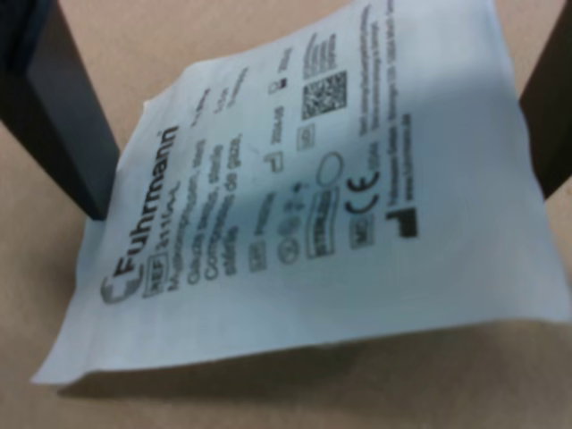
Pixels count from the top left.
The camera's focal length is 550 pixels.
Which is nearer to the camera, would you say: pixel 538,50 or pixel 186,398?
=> Pixel 186,398
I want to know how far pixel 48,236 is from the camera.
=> About 4.7 in
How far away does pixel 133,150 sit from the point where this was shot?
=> About 4.8 in
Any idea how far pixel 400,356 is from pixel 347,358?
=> About 0.4 in
